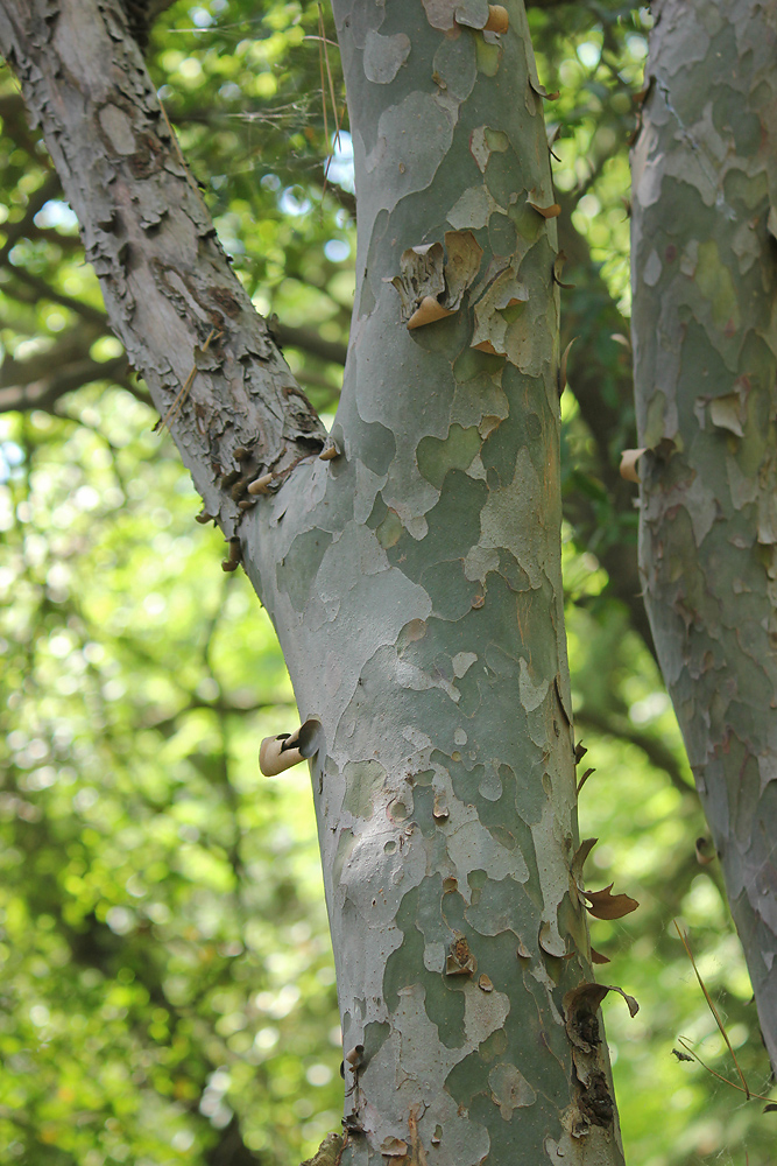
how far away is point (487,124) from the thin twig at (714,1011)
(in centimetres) About 74.9 cm
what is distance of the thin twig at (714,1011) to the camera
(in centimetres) About 98.2 cm
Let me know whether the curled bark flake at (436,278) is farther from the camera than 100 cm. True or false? False
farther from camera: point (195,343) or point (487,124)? Point (195,343)
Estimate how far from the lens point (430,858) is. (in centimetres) About 72.5 cm
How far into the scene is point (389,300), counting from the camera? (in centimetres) About 82.2 cm
